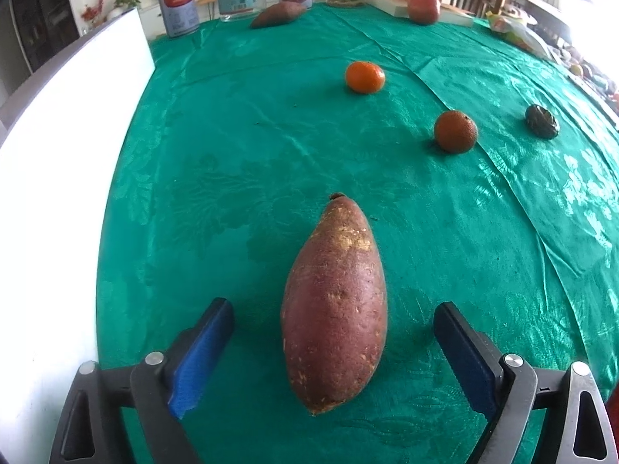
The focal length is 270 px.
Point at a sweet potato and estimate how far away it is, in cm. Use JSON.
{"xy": [334, 299], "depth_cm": 8.3}
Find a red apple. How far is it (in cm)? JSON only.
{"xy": [424, 7], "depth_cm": 31.9}
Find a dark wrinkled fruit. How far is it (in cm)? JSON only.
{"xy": [540, 121], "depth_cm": 19.3}
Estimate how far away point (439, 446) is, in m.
0.085
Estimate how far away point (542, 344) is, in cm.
10.7
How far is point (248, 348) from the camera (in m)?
0.108
